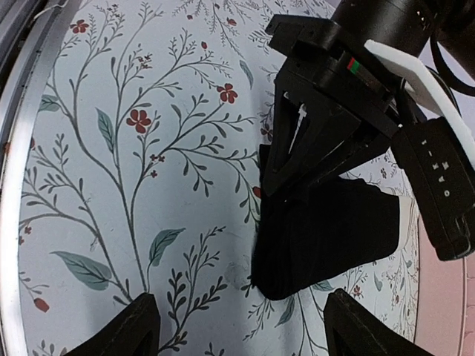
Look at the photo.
The black fabric at (340,228) is at a depth of 20.9 cm.
The sideways correction needed to align the end effector with the black fabric at (340,228) is 8.9 cm right.
